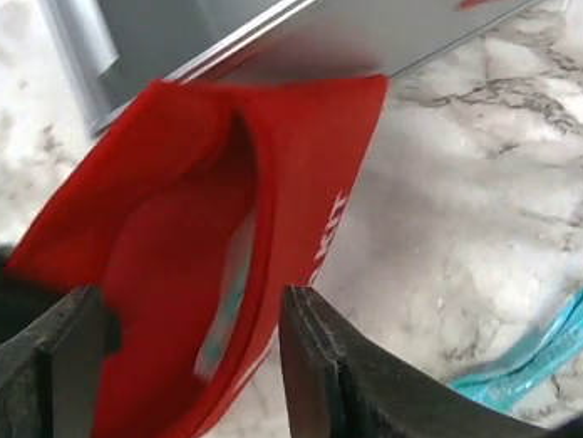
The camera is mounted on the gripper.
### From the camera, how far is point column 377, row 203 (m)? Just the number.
0.286

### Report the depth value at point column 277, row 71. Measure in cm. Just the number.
20.6

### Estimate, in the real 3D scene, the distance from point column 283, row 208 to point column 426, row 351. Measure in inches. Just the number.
5.1

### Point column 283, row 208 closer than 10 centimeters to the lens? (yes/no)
no

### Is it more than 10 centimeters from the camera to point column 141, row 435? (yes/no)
yes

